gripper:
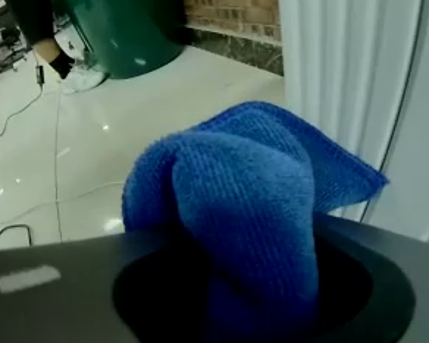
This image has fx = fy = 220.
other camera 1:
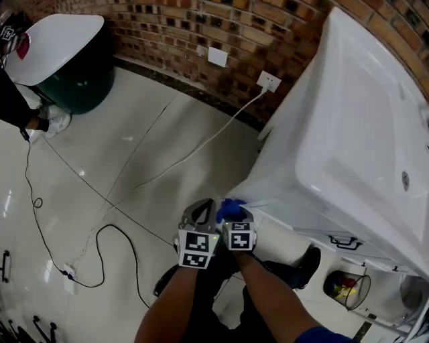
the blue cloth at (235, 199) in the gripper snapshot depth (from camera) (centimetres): 8
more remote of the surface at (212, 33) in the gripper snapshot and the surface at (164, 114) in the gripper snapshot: surface at (212, 33) in the gripper snapshot
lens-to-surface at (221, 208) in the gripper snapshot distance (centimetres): 8
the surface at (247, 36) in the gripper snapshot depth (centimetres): 71
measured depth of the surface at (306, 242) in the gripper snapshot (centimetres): 8
